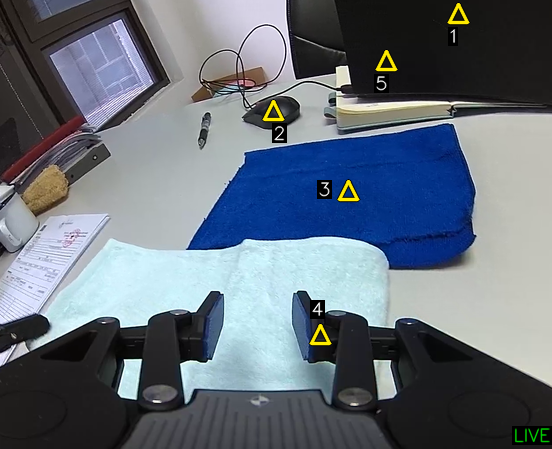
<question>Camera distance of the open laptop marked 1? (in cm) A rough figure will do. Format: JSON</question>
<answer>{"result_cm": 26}</answer>
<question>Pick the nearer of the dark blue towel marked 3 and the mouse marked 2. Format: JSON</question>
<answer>{"result": "dark blue towel"}</answer>
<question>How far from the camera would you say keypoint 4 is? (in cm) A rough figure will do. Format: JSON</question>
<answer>{"result_cm": 10}</answer>
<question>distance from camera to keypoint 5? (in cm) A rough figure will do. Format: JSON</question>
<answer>{"result_cm": 33}</answer>
